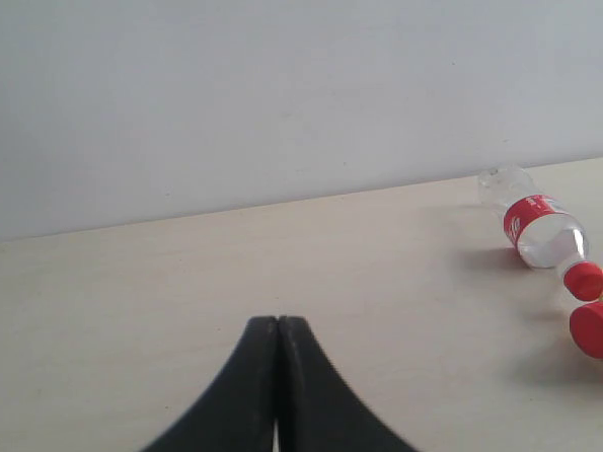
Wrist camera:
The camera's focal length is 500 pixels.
### How far is the fingertip position from the small bottle located at (541, 229)?
A. 444 mm B. 686 mm C. 1061 mm D. 287 mm
A

### With 150 mm more along my pointing direction, would I still be short of the yellow bottle located at (590, 326)?
A. Yes B. No
A

### Measure the sideways offset of the yellow bottle located at (590, 326) from the jaws.
A. 232 mm to the left B. 232 mm to the right
B

